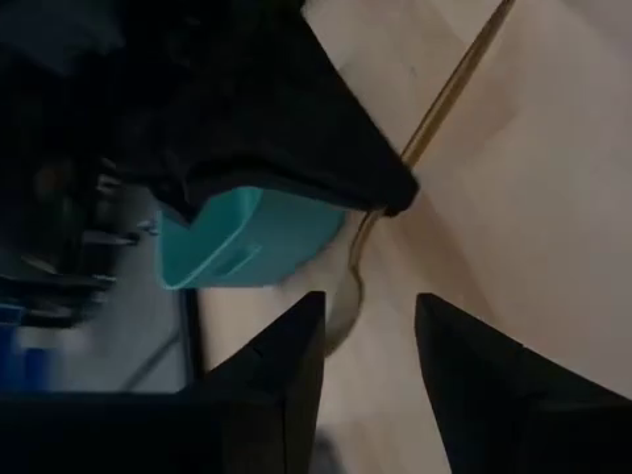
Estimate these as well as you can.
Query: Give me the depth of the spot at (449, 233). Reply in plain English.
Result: The depth of the spot at (449, 233) is 23.0 cm.
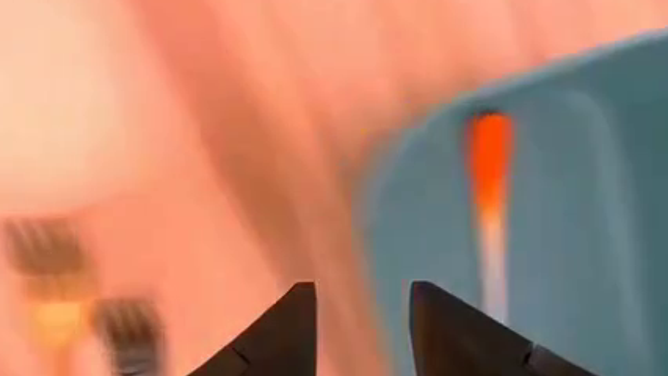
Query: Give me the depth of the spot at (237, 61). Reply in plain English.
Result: The depth of the spot at (237, 61) is 20.1 cm.
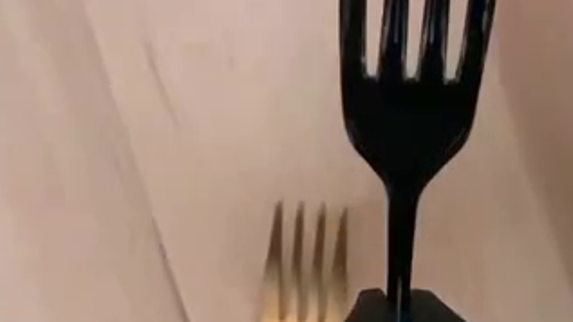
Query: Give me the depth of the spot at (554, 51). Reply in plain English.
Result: The depth of the spot at (554, 51) is 16.8 cm.
